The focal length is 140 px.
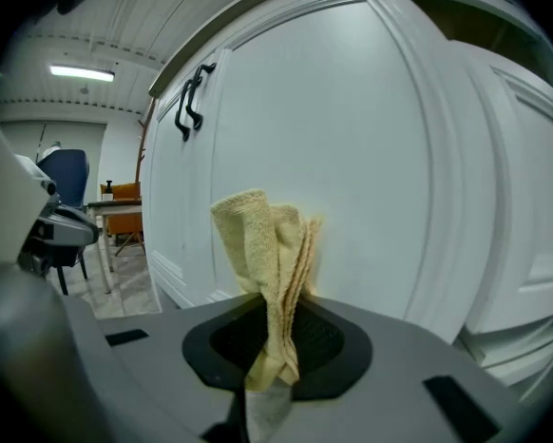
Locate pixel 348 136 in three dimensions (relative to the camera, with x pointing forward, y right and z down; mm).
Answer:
(85, 50, -60)

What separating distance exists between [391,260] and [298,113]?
0.433 ft

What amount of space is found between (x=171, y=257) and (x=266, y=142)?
0.263 meters

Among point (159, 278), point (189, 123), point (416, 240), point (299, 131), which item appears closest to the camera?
point (416, 240)

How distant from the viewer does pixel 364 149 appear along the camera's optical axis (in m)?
0.081

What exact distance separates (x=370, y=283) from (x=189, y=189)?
232 millimetres

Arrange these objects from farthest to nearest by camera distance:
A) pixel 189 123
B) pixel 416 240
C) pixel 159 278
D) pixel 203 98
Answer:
pixel 159 278, pixel 189 123, pixel 203 98, pixel 416 240

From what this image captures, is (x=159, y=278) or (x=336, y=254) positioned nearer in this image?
(x=336, y=254)

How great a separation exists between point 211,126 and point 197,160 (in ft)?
0.156

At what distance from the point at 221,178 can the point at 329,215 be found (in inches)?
4.70

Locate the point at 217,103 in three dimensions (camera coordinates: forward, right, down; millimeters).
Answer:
(149, -79, -153)

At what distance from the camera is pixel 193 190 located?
0.591 feet

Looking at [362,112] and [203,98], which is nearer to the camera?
[362,112]

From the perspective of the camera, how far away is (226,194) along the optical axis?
0.486 feet

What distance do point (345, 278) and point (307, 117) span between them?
0.128 meters

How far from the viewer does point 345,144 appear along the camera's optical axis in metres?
0.087

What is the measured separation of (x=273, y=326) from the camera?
0.095 metres

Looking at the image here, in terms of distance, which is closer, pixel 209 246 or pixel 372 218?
pixel 372 218

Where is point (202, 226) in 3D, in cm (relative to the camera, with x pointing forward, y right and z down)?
(17.2, -9.3, 0.6)

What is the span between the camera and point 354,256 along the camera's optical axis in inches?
3.57

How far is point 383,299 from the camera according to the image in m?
0.081

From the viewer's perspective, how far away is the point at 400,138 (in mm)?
67

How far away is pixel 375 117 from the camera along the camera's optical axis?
0.240 feet
